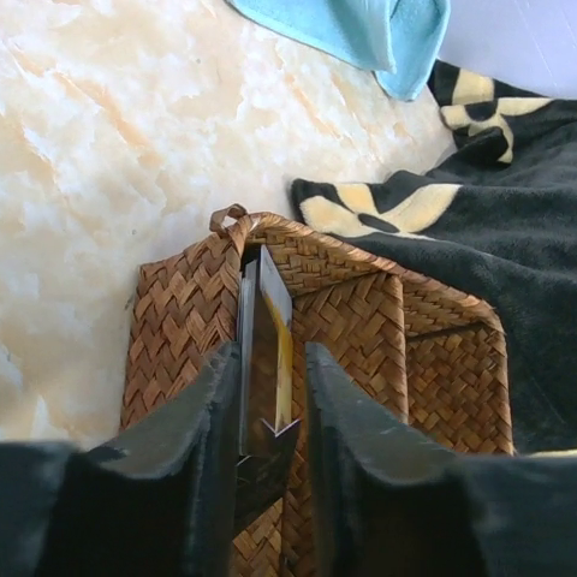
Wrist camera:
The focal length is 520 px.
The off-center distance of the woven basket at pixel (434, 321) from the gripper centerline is 9.6 cm right.
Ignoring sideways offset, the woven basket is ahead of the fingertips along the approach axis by 10.2 cm.
